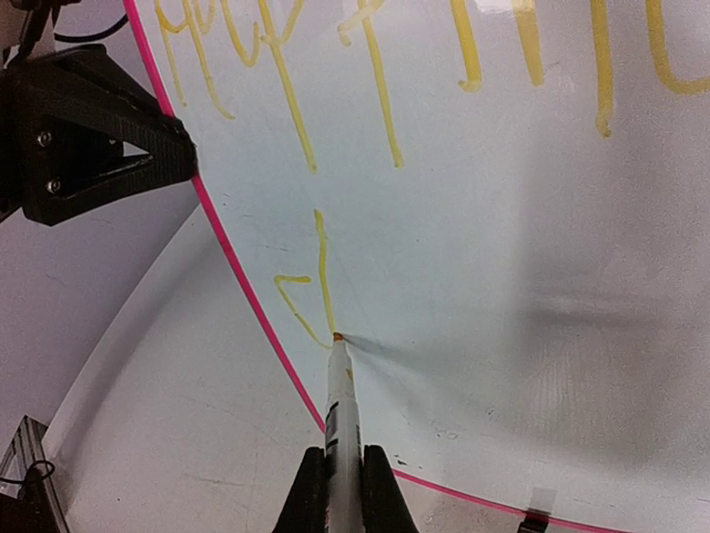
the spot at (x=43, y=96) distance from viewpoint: 3.9 inches
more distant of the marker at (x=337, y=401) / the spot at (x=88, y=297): the spot at (x=88, y=297)
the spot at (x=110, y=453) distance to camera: 13.3 inches
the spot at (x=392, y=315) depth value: 4.7 inches
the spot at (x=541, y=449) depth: 4.7 inches
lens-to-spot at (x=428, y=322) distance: 4.4 inches
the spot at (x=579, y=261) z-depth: 2.9 inches
